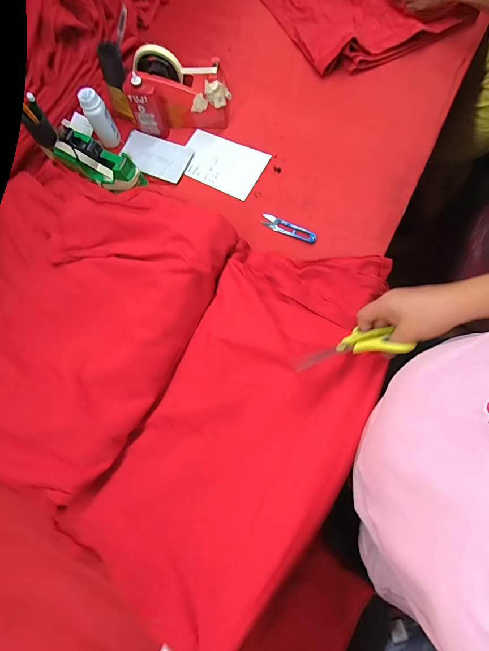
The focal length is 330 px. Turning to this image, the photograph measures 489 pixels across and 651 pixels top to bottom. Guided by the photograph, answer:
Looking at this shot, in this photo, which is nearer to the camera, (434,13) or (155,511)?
(155,511)

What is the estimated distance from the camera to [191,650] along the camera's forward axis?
361mm

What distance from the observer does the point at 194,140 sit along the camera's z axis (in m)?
0.650

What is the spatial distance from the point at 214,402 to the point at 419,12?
87.0 cm

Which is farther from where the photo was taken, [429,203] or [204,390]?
[429,203]

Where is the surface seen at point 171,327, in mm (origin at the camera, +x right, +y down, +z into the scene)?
(-108, 3, 487)

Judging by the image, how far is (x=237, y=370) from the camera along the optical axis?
0.485 m

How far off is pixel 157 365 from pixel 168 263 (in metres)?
0.154

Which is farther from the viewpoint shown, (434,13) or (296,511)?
(434,13)

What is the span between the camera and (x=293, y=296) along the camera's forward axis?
0.538 m

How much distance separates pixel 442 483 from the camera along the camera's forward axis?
242 millimetres

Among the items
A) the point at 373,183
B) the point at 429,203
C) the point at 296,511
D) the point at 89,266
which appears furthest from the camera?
the point at 429,203

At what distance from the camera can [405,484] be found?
0.287 metres

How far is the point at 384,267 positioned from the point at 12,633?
77.9 centimetres

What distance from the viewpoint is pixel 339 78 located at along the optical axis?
0.672 m

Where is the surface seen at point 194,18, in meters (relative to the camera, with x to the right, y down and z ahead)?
(-0.111, -0.683, 0.726)

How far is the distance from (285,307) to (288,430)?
0.184 m

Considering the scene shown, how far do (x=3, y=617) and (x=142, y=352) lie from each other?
417 mm

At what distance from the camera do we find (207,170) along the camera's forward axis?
63.7cm

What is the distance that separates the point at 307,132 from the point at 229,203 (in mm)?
218

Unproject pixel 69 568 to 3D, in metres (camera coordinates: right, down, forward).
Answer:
(-0.249, 0.348, 0.466)

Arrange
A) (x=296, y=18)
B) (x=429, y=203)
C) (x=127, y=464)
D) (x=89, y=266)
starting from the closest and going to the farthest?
1. (x=127, y=464)
2. (x=89, y=266)
3. (x=296, y=18)
4. (x=429, y=203)

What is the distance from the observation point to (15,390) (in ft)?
1.503
